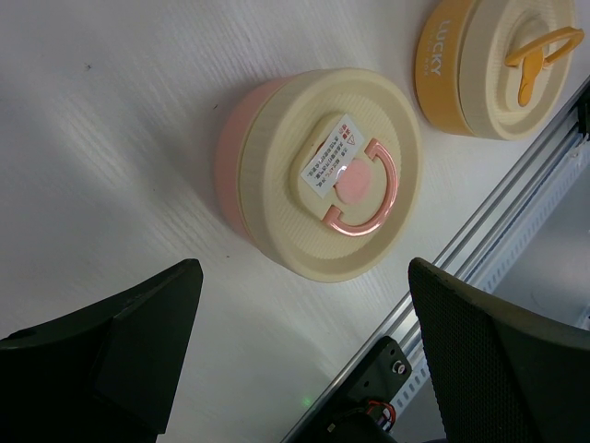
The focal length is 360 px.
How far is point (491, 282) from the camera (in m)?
0.46
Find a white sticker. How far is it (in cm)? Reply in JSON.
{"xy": [345, 140], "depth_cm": 18.4}
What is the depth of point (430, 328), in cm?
12.3
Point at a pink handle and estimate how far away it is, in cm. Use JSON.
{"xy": [375, 149], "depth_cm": 19.9}
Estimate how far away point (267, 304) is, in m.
0.26
